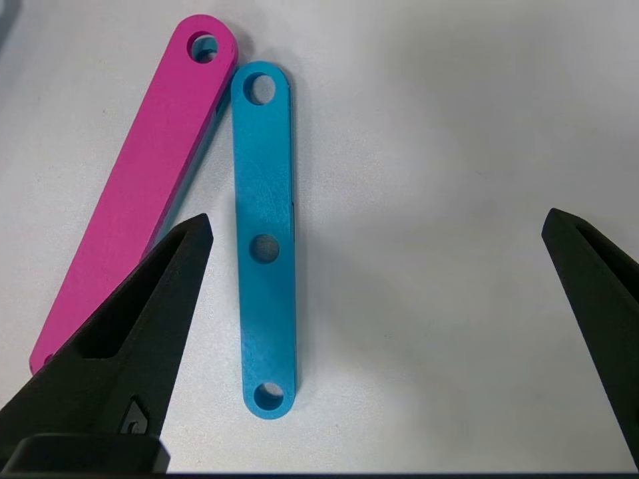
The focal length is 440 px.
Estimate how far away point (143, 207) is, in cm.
13.6
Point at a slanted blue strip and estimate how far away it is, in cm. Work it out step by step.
Location: (259, 120)
Edge pixels: (259, 62), (273, 418)
Size in pixels = √((273 − 259)² + (418 − 62)²) = 356 px
True size ≈ 11.6 cm
Distance from the camera = focal length × true size ÷ size in pixels = 440 × 11.6 ÷ 356 = 14.3 cm
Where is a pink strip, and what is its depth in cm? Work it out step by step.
Location: (174, 118)
Edge pixels: (104, 187), (166, 214)
Size in pixels = √((166 − 104)² + (214 − 187)²) = 68 px
True size ≈ 2.1 cm
Distance from the camera = focal length × true size ÷ size in pixels = 440 × 2.1 ÷ 68 = 13.6 cm
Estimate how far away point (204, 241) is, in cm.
11.9
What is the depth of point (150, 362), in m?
0.09
